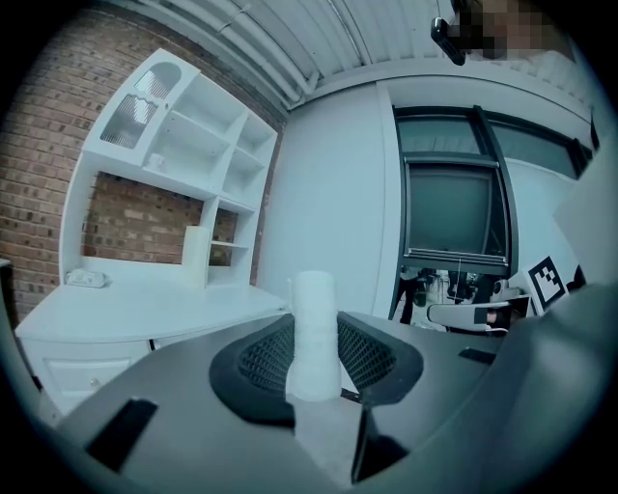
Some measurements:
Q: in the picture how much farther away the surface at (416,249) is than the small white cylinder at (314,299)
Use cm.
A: 78.2
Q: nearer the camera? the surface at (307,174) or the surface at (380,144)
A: surface at (380,144)
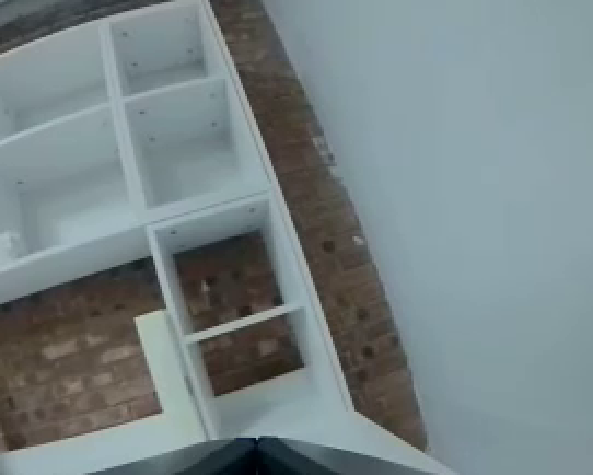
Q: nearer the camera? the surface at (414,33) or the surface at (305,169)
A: surface at (414,33)
